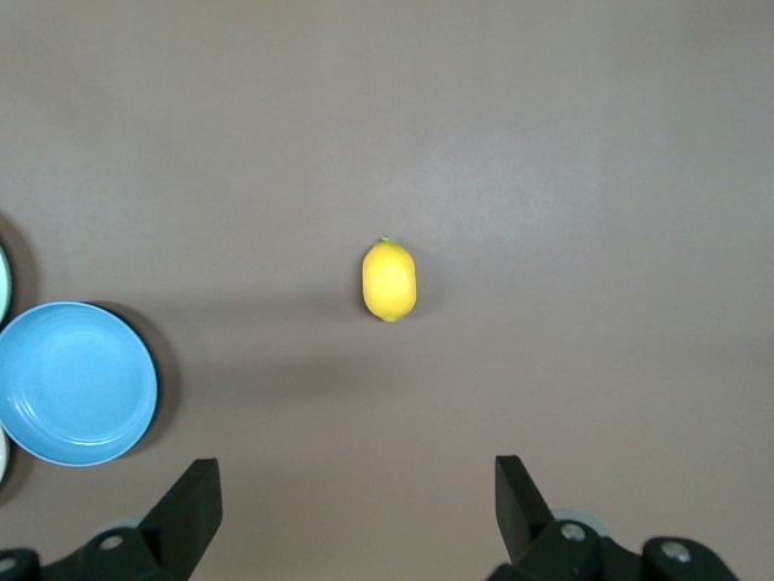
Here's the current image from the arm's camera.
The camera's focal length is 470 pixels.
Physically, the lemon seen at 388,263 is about 89 mm in length.
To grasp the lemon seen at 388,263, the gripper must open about 55 mm.
